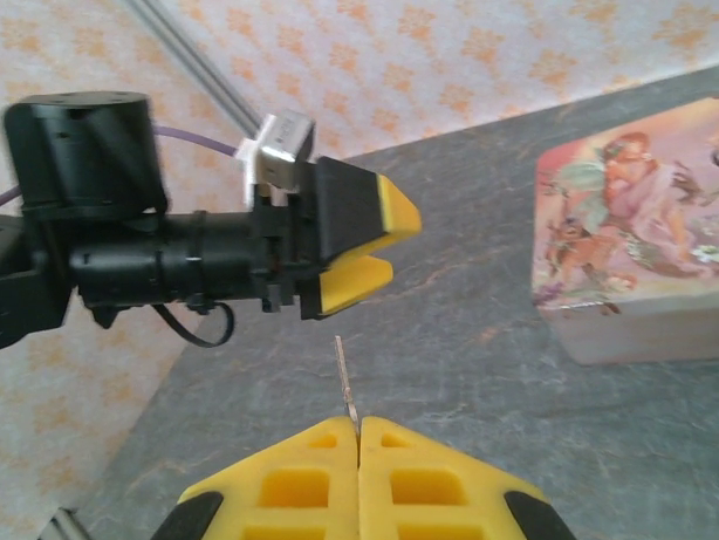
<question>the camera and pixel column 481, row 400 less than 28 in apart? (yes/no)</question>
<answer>Yes.</answer>
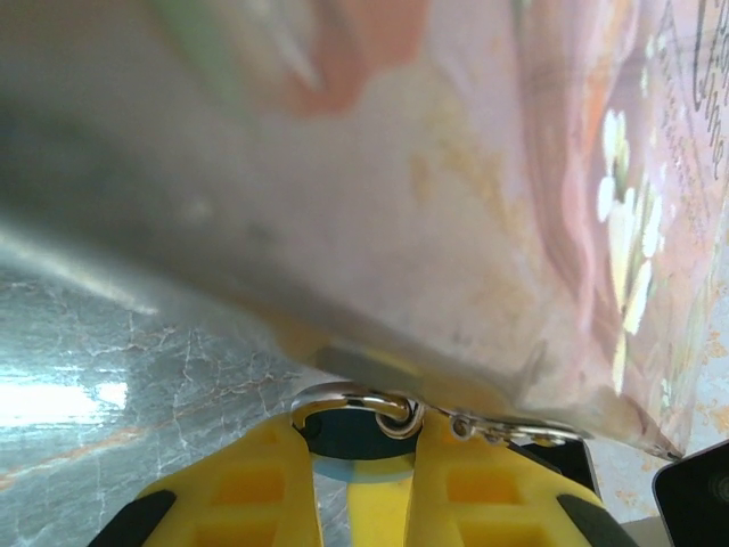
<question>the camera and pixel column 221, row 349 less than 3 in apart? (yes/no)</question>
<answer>No.</answer>
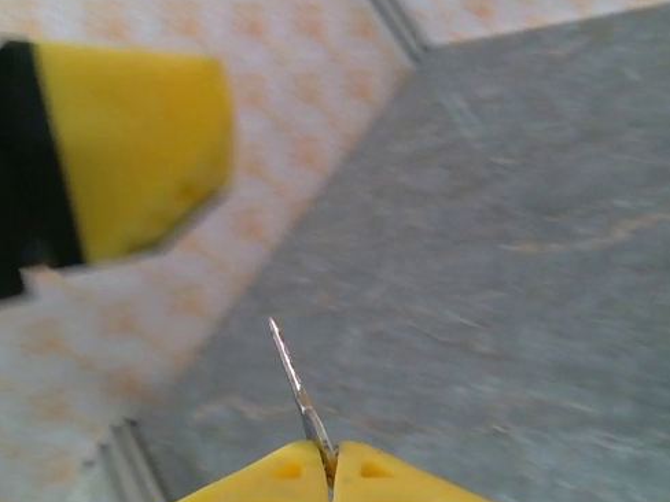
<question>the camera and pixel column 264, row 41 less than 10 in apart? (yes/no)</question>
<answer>No.</answer>
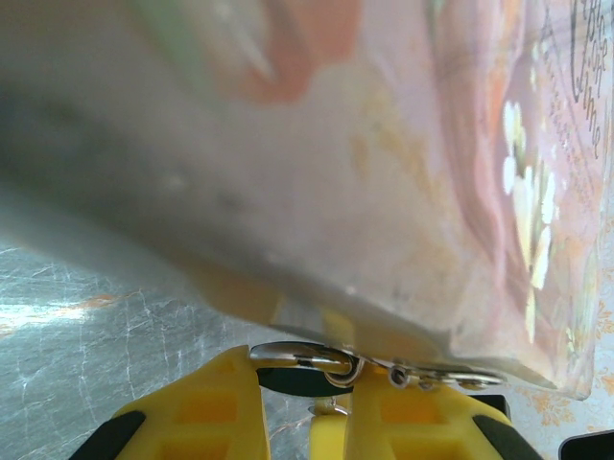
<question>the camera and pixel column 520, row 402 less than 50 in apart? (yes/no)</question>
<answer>Yes.</answer>
